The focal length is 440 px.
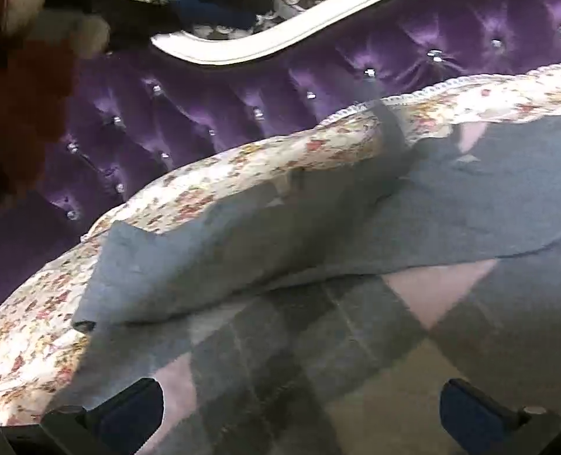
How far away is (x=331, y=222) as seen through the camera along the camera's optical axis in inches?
12.66

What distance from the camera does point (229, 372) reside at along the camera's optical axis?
223 millimetres

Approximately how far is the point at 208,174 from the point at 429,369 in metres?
0.47

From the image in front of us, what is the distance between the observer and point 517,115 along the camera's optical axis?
370 mm

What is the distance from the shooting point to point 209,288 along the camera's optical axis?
0.32m

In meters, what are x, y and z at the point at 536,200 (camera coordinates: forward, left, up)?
(0.231, -0.152, 0.020)

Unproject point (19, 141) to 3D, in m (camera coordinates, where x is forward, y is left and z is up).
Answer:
(0.120, 0.083, 0.030)

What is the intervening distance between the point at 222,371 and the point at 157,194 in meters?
0.46

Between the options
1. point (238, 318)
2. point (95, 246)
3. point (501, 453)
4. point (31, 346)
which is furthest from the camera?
point (95, 246)

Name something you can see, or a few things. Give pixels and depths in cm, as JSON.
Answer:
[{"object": "purple tufted headboard", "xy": [474, 35], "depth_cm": 48.5}, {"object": "garment", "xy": [503, 309], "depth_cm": 17.8}]

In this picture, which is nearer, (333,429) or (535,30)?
(333,429)

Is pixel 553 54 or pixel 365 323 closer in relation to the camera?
pixel 365 323

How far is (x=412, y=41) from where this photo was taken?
0.53 meters

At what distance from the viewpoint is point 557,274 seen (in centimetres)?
17.8

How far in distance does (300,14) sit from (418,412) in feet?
1.98

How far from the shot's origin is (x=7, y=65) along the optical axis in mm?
114

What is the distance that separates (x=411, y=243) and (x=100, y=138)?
654mm

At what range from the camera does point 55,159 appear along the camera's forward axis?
28.77 inches
